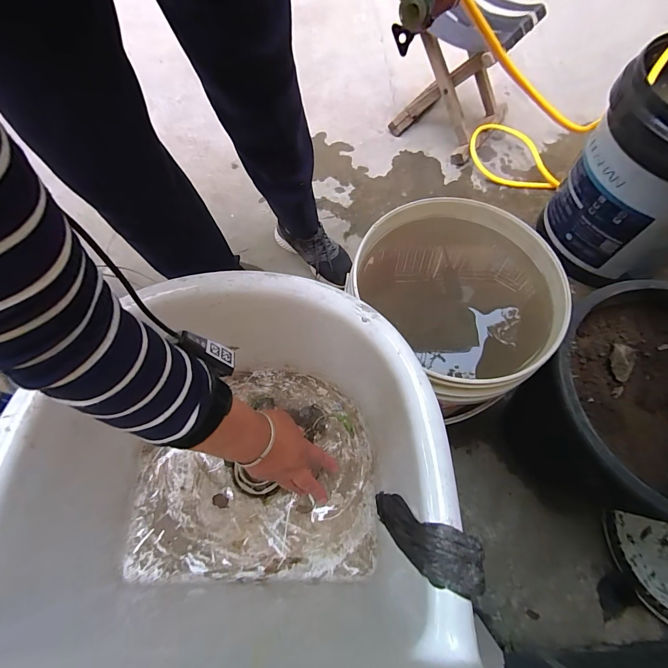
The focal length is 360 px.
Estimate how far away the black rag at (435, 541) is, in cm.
36.6
